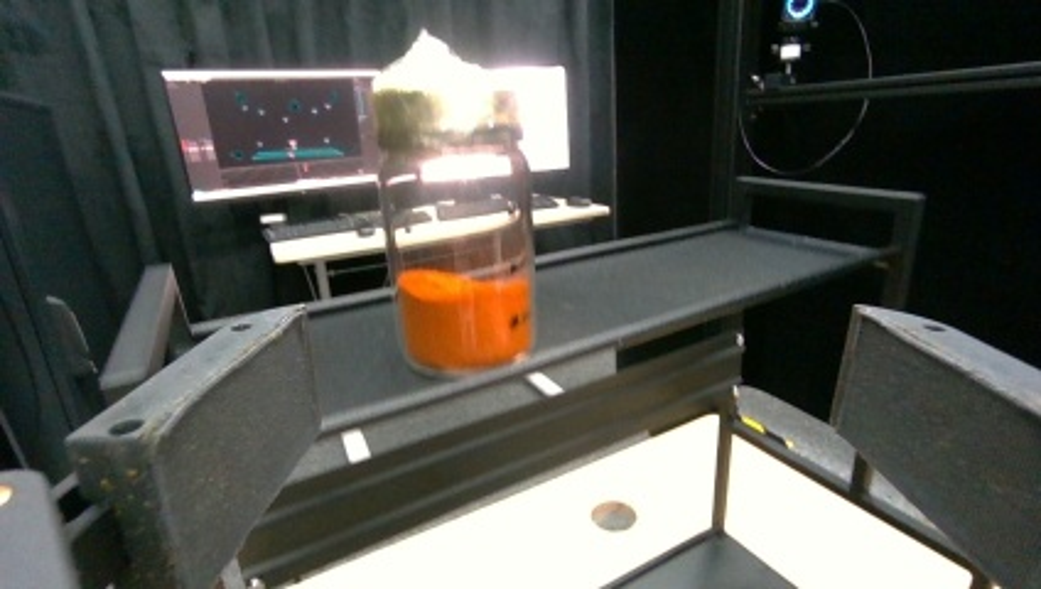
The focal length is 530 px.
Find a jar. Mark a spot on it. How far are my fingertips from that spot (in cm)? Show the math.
Where the fingertips would meet: pixel (568, 326), depth ≈ 11.2 cm
Jar: pixel (452, 177), depth ≈ 18.0 cm
Ahead = object depth - fingertip depth = 18.0 - 11.2 = 6.8 cm
Right of the fingertips ≈ -3.2 cm
Down from the fingertips ≈ -4.6 cm
Straight-line distance = √(ahead² + right² + down²) = √(6.8² + (-3.2)² + (-4.6)²) = 8.8 cm
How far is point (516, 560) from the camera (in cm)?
50.5
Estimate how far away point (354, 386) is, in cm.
19.2
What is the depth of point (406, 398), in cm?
17.9
